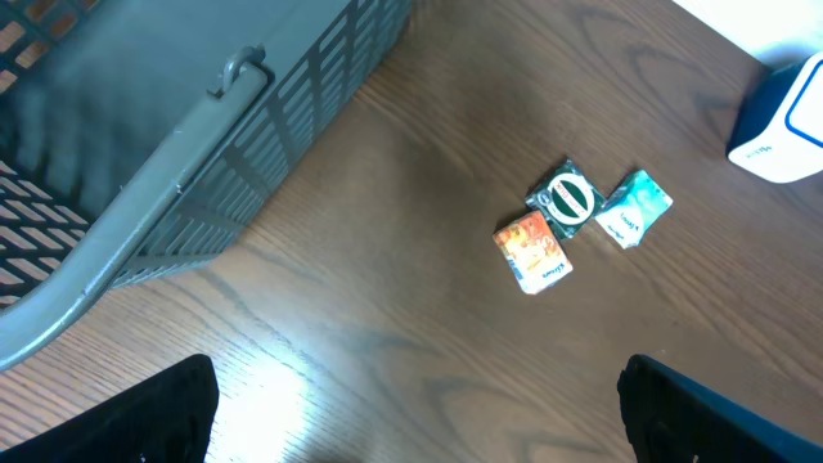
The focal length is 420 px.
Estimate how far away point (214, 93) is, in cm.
18.3
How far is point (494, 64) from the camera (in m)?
0.482
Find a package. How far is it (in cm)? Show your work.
Position in the image: (527, 242)
Edge pixels: (515, 221), (551, 285)
Size in the image = √((551 - 515)² + (285 - 221)²) = 73 px
Real size ≈ 7.6 cm
Depth = focal length · real size / size in the image = 420 · 7.6 / 73 = 43.7 cm
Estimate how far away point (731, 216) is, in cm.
50.6
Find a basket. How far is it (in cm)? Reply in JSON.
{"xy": [138, 184], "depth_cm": 17.1}
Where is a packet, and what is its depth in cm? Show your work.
Position in the image: (563, 197)
Edge pixels: (547, 180), (585, 222)
Size in the image = √((585 - 547)² + (222 - 180)²) = 57 px
Real size ≈ 6.1 cm
Depth = focal length · real size / size in the image = 420 · 6.1 / 57 = 44.9 cm
